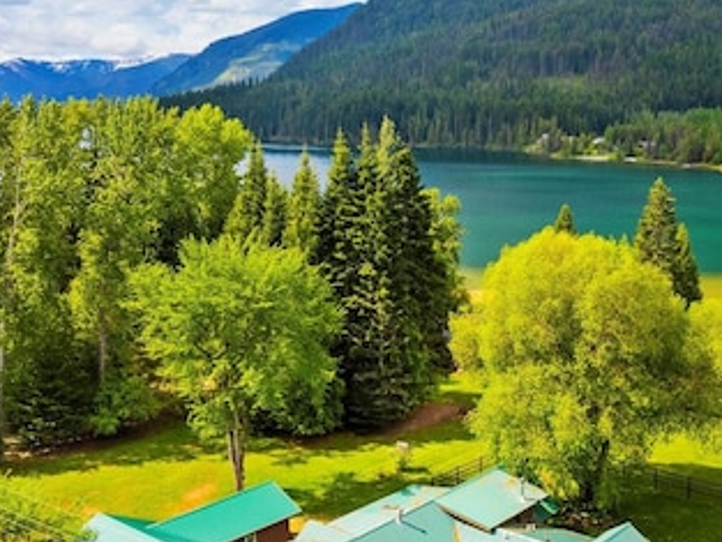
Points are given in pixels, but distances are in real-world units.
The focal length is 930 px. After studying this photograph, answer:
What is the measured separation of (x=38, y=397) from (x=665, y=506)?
2861cm

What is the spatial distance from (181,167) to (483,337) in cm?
2951

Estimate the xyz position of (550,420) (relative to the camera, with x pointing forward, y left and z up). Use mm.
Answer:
(31814, -6588, -5240)

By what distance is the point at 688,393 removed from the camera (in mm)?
33111

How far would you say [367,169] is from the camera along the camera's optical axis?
149 ft

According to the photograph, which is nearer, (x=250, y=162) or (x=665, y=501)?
(x=665, y=501)

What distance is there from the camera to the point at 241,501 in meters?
33.5

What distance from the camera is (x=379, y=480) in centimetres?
3936

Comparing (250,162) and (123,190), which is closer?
(123,190)

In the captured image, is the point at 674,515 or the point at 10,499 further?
the point at 674,515

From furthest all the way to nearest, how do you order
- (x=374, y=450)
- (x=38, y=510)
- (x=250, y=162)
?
(x=250, y=162)
(x=374, y=450)
(x=38, y=510)

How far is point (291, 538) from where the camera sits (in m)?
33.8

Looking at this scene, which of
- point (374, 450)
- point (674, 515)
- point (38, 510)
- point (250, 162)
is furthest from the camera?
point (250, 162)

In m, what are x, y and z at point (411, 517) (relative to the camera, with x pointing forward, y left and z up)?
(30.17, -1.68, -8.01)

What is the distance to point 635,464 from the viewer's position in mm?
33915

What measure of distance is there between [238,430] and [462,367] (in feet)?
30.2

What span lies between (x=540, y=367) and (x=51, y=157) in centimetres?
2557

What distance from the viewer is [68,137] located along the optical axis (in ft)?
155

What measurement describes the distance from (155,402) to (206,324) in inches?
464

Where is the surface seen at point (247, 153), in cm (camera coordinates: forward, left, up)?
(6491, 739, 790)

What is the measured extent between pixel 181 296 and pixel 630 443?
17.7m

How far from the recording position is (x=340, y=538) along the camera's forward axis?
29945 mm

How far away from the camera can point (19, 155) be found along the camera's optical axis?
44273mm
